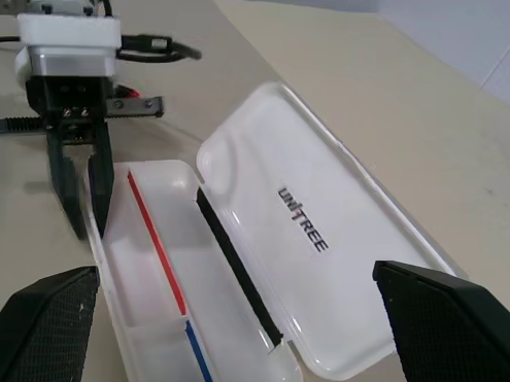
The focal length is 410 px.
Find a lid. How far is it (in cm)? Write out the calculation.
Pixel: (308, 222)
Endpoints: (254, 282), (372, 179)
Apparent span = sqrt((372 - 254)**2 + (282 - 179)**2) = 157 px
Actual span ~ 9.6 cm
Depth = focal length * actual span / apparent span = 410 * 9.6 / 157 = 25.1 cm
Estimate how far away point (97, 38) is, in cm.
21.1
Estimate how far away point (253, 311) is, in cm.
25.4
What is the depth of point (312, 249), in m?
0.250
